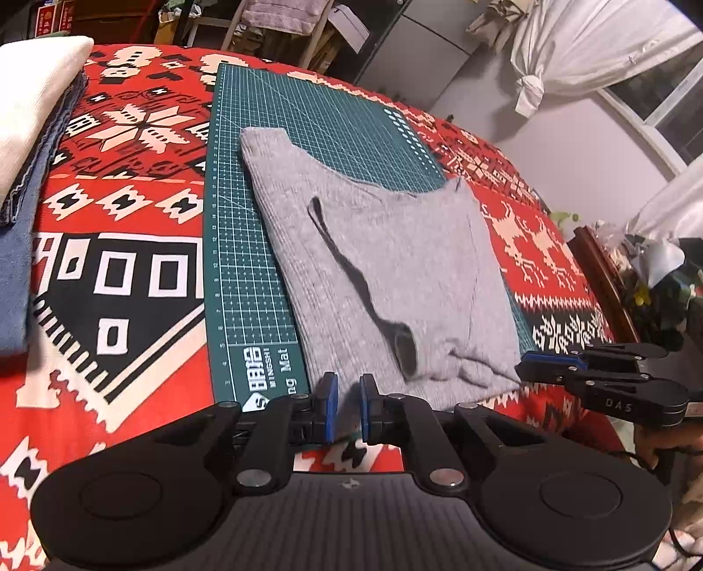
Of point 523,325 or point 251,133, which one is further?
point 523,325

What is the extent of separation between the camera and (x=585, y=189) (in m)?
1.07

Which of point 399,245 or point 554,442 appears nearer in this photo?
point 554,442

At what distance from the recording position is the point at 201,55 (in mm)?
321

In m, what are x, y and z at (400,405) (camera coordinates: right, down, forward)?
(0.017, 0.034, 0.108)

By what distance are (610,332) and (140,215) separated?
2.238 ft

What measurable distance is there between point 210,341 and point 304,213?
10.5cm

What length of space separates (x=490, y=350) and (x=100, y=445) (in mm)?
260

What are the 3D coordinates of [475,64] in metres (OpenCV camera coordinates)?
(0.746, -1.427, 1.435)

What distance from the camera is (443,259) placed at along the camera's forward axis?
0.26 m

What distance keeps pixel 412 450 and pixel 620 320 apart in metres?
0.98

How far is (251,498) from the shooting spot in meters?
0.05

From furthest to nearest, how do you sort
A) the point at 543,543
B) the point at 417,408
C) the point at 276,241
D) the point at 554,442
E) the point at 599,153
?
the point at 599,153
the point at 276,241
the point at 417,408
the point at 554,442
the point at 543,543

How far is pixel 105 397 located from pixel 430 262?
23.8cm

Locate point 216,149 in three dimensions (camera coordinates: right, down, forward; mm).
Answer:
(-111, -130, 233)

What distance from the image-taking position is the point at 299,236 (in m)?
0.20

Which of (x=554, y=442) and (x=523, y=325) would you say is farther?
(x=523, y=325)

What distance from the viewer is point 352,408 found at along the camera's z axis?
0.17m

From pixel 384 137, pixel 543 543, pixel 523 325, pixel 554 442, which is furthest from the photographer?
pixel 384 137

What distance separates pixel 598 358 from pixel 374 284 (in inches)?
8.15

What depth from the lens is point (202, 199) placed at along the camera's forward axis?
205 mm

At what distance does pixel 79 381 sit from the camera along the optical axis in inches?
4.53

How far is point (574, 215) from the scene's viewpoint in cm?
109.9
